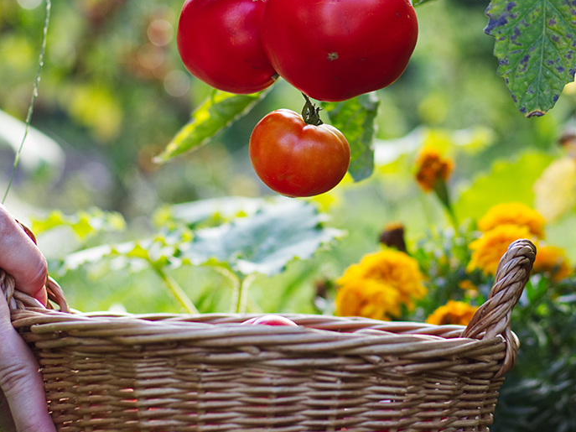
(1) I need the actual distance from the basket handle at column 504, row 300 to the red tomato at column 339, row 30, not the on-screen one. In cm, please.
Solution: 17.8
